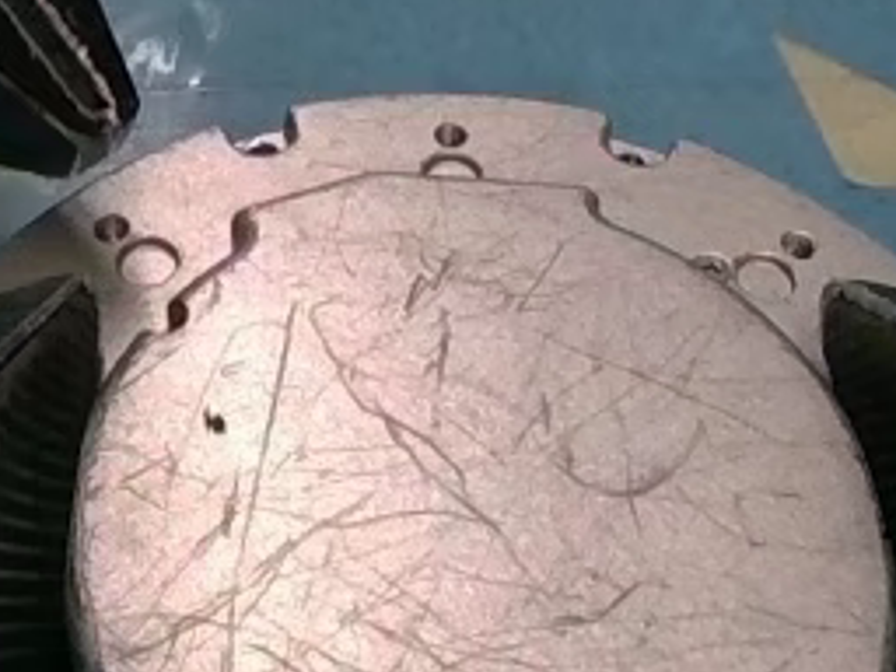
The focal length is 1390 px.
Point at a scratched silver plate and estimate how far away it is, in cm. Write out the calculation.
Position in the image: (484, 596)
Edge pixels: (74, 602), (881, 539)
Size in the image = sqrt((881 - 74)^2 + (602 - 539)^2) = 809 px
Physical size ≈ 5.0 cm
Depth = focal length * physical size / size in the image = 1390 * 5.0 / 809 = 8.6 cm
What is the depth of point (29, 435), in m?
0.08
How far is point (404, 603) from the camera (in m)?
0.08
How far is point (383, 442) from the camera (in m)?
0.09
